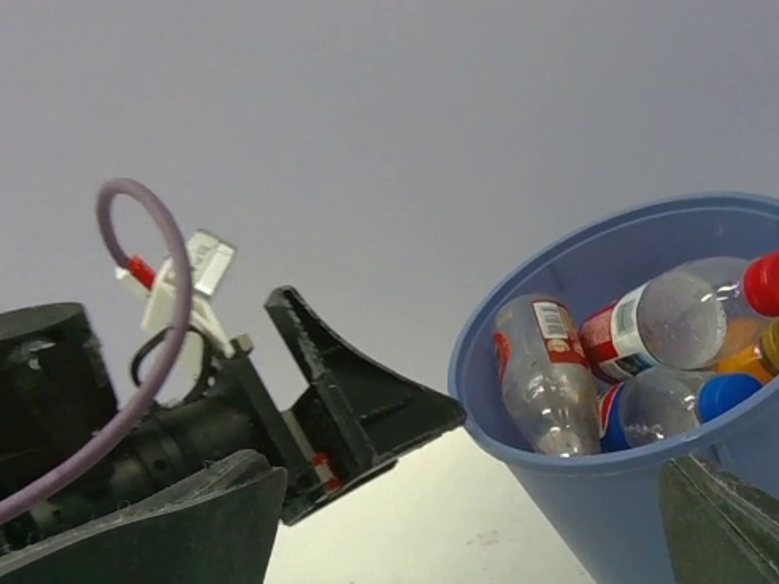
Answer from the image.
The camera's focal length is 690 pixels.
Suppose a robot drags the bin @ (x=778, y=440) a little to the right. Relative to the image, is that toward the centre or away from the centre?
away from the centre
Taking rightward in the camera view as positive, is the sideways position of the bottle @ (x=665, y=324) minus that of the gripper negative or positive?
positive
